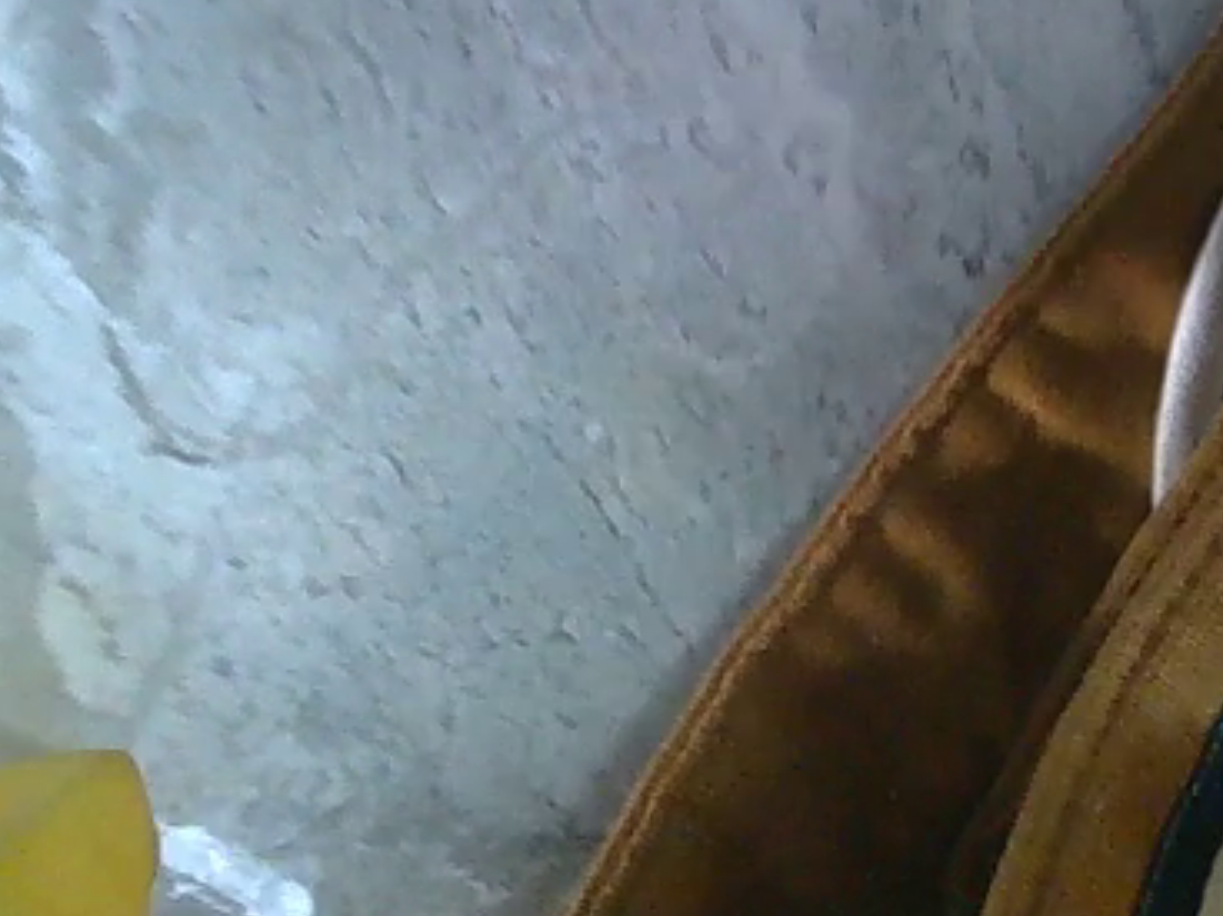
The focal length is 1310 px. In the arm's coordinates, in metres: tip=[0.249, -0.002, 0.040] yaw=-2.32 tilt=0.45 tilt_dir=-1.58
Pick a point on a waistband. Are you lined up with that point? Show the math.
Waistband: at (928, 651)
Spot straight below the gripper: (592, 660)
Error right in the picture: about 0.032 m
Error up in the picture: about -0.002 m
Picture right, in the arm's axes = (cos(yaw), sin(yaw)) = (cos(-2.32), sin(-2.32)) = (-0.681, -0.732)
Picture up, in the arm's axes = (-sin(yaw), cos(yaw)) = (0.732, -0.681)
Move = error right * picture right + error up * picture up = 0.032 * (-0.681, -0.732) + (-0.002) * (0.732, -0.681) = (-0.023, -0.022) m
Target = tip + move = (0.249, -0.002) + (-0.023, -0.022) = (0.226, -0.024) m
Distance to move = sqrt((-0.023)^2 + (-0.022)^2) = 0.032 m
Lined up (within 0.02 m)? 0.032 >= 0.02, so no
